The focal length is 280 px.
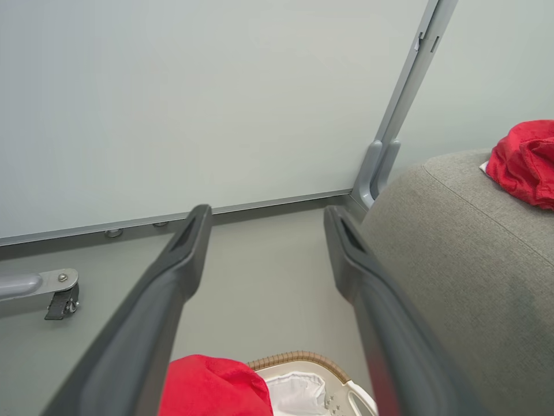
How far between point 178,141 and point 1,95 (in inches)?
10.69

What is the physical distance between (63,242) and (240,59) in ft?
1.858

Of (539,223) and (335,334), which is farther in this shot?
(335,334)

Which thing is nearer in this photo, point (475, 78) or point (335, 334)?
point (335, 334)

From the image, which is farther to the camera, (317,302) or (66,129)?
(317,302)

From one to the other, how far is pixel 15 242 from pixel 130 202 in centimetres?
23.5

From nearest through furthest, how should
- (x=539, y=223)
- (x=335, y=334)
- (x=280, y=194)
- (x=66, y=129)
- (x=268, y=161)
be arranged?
(x=539, y=223), (x=66, y=129), (x=335, y=334), (x=268, y=161), (x=280, y=194)

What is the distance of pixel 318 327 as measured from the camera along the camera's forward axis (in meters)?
0.578

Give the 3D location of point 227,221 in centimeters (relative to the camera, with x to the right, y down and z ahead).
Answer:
(-13.4, 3.5, 76.9)

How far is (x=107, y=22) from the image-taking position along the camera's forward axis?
1.218 ft

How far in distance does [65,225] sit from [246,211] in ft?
1.445

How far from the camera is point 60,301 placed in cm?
46.3

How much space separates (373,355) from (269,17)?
0.538 metres

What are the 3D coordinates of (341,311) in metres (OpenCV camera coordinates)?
(0.141, 0.223, 0.617)

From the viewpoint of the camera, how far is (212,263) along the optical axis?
648mm

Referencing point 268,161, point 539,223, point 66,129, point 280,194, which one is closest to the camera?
point 539,223

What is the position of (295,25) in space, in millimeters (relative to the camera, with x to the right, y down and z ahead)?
(35, -329, 492)

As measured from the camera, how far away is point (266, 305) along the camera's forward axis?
59.5 cm

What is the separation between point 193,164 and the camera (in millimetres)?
580

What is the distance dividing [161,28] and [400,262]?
54.1 centimetres

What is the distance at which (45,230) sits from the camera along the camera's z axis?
527 millimetres

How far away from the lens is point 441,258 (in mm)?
423

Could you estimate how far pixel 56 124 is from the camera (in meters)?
0.422
